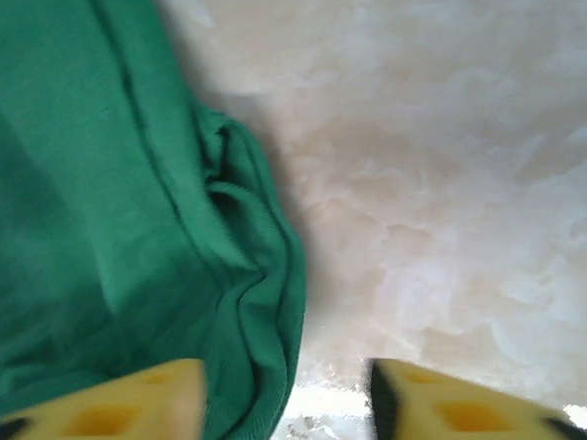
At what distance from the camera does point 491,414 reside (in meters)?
0.068

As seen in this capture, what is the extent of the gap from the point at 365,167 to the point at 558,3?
0.097 m

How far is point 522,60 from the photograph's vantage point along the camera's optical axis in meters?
0.162

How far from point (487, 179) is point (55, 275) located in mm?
236

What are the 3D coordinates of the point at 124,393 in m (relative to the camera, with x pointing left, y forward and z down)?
(0.031, 0.070, 0.032)

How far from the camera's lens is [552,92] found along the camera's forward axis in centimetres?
15.9

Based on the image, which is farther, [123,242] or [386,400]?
[123,242]

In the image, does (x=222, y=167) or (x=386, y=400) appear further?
(x=222, y=167)

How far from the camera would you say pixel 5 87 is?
22.4cm

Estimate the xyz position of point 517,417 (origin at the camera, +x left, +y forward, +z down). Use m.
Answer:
(-0.037, 0.063, 0.032)

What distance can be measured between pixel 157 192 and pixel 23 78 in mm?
110

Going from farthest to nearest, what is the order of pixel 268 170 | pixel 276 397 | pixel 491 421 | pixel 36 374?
pixel 36 374 > pixel 268 170 > pixel 276 397 > pixel 491 421

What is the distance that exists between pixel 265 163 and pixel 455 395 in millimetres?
141

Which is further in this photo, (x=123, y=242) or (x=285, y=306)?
(x=123, y=242)

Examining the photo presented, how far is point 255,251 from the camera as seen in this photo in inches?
7.22

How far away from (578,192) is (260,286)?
0.447 ft

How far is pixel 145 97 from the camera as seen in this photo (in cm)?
19.4

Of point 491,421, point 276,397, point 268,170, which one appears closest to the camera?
point 491,421

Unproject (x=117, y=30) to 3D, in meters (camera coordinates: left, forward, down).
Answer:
(0.091, 0.201, -0.098)

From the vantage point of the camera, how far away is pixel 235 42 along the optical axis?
203 mm

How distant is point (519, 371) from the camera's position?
166 millimetres

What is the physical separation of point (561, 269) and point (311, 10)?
0.525 feet

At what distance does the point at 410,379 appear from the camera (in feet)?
0.253
